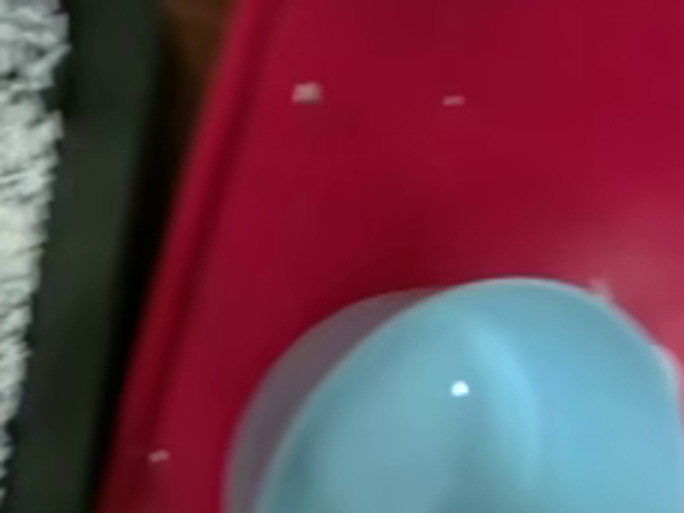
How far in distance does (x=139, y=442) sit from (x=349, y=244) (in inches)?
2.86

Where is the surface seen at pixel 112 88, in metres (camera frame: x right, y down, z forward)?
(-0.051, -0.037, 0.210)

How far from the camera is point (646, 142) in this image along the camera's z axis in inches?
11.47

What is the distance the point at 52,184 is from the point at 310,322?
7.5 centimetres

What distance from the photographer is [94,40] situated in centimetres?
20.8

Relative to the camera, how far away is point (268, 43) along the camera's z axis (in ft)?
0.764

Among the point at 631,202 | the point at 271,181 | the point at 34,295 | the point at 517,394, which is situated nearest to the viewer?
the point at 34,295

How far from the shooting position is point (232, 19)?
225 millimetres

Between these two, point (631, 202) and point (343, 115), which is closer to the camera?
point (343, 115)

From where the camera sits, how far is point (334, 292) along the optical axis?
252mm

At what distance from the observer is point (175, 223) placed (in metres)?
0.225

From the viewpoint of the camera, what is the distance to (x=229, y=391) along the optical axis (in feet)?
0.794

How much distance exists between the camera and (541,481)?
0.902 ft

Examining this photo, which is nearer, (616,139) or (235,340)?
(235,340)

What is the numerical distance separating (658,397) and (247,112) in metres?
0.121

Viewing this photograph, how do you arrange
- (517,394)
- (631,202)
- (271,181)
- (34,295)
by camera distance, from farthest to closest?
(631,202), (517,394), (271,181), (34,295)

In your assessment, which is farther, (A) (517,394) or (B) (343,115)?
(A) (517,394)

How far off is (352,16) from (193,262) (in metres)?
0.072

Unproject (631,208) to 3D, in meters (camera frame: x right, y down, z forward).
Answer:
(0.082, -0.014, 0.292)

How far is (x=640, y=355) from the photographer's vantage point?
0.242 metres

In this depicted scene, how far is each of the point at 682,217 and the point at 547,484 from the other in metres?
0.090

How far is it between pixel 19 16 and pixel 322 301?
0.333 feet

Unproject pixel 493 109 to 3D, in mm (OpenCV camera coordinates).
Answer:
(39, -39, 266)
